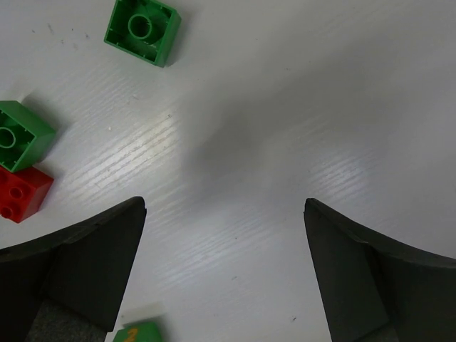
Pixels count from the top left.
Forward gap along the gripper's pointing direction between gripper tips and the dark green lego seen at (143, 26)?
The along-axis distance from the fingertips to the dark green lego seen at (143, 26) works out to 8.8 cm.
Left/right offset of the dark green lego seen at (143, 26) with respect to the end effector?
Laterally, the dark green lego seen at (143, 26) lies away from the gripper tips by 4.8 cm to the left.
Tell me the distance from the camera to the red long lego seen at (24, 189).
The distance from the camera to the red long lego seen at (24, 189) is 18.0 cm.
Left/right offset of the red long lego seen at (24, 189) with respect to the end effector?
For the fingers to line up with the red long lego seen at (24, 189), the hand should shift 13.1 cm to the left.
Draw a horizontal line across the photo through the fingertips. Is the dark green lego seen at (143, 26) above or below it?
In the photo, the dark green lego seen at (143, 26) is above the fingertips.
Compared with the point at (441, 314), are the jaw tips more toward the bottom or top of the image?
The jaw tips are nearer the top of the image than the point at (441, 314).
